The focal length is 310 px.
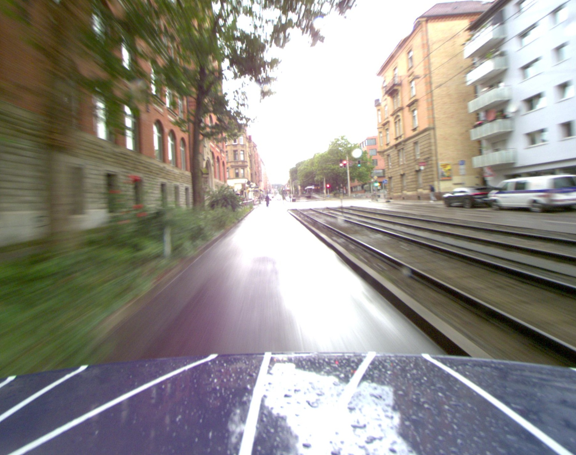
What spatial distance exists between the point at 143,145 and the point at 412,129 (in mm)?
31485

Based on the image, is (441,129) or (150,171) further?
(441,129)

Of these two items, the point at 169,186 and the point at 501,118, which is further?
the point at 501,118

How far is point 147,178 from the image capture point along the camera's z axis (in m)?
17.5

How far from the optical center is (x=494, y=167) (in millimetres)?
27610

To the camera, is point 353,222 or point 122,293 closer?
point 122,293

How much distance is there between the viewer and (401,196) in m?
42.8

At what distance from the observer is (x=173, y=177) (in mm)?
21987

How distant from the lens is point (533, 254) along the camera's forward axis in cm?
1013

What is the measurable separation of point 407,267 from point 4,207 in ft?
38.4

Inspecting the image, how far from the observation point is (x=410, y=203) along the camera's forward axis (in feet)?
131

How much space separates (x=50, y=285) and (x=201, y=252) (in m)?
4.35

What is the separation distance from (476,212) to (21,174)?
82.7 ft

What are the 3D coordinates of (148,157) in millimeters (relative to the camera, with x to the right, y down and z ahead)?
(-8573, -4310, 17885)

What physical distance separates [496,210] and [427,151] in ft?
50.8

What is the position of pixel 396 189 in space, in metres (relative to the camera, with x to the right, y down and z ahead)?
(15.04, -5.59, 44.23)

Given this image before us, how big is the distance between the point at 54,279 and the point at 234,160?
2323 inches

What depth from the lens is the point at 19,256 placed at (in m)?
8.50

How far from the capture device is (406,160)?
130 ft

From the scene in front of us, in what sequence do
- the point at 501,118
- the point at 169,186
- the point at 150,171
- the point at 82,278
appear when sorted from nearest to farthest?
the point at 82,278 < the point at 150,171 < the point at 169,186 < the point at 501,118

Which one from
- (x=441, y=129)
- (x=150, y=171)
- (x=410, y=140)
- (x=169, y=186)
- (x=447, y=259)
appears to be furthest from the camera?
(x=410, y=140)

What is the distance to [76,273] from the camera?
4808 mm

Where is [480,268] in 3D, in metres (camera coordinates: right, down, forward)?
(5.28, 1.08, 9.05)
